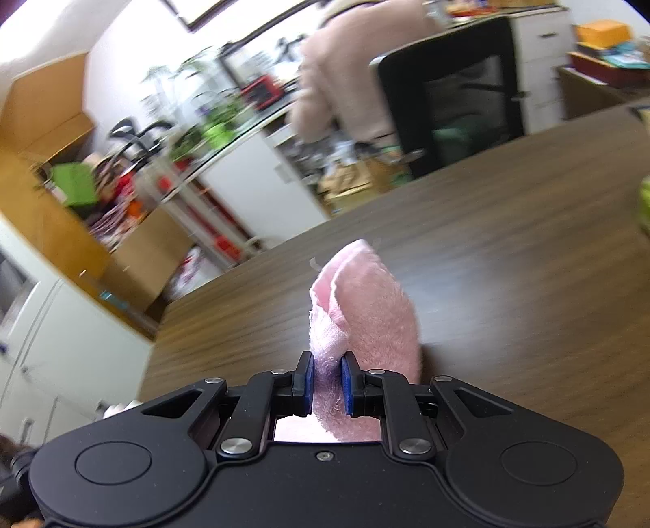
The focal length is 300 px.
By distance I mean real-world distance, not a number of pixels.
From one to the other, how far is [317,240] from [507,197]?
265mm

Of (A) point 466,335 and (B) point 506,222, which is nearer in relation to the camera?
(A) point 466,335

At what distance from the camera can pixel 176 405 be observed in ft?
0.243

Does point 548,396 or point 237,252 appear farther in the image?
point 237,252

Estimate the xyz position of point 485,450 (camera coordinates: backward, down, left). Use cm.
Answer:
(-5.1, 3.4, -3.3)

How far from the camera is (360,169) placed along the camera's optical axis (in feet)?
4.287

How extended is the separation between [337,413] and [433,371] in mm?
121

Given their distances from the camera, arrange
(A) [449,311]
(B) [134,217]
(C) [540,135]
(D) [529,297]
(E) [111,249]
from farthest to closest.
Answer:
1. (B) [134,217]
2. (E) [111,249]
3. (C) [540,135]
4. (A) [449,311]
5. (D) [529,297]

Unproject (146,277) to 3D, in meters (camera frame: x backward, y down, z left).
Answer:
(-1.335, -0.044, 0.914)

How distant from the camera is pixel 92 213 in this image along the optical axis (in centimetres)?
157.0

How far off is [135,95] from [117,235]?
3.225 feet

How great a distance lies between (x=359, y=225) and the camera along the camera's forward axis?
15.94 inches

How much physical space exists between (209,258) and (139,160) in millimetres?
745

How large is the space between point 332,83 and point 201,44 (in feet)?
4.248

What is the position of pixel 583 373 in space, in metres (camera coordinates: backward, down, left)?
(-0.153, 0.062, -0.182)

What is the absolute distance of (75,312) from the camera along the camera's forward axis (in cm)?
89.5

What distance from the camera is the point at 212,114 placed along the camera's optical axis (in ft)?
4.220

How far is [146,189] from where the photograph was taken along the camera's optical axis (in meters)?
1.532

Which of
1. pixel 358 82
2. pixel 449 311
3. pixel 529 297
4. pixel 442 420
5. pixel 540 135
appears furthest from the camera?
pixel 358 82

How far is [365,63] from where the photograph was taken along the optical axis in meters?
0.638

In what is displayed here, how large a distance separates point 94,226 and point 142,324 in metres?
0.919

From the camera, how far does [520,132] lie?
692 millimetres

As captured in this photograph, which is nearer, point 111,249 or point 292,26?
point 292,26
